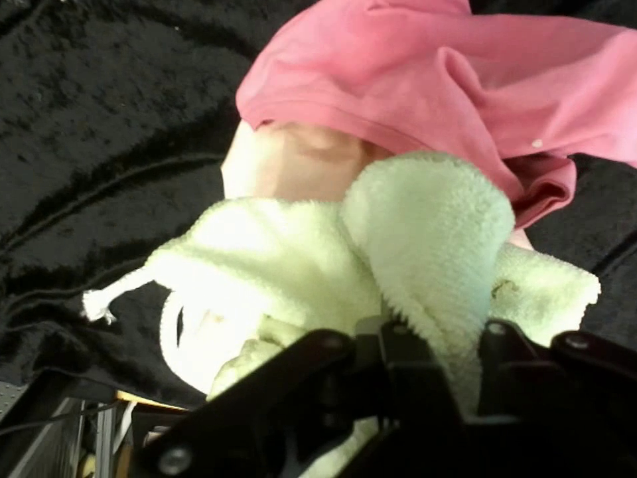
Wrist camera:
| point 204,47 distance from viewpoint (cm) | 34.5 |
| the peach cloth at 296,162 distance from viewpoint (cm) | 29.7 |
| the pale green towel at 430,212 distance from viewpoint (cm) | 14.6 |
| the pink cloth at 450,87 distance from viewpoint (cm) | 24.6 |
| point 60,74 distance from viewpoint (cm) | 35.4 |
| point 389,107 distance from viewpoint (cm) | 25.8 |
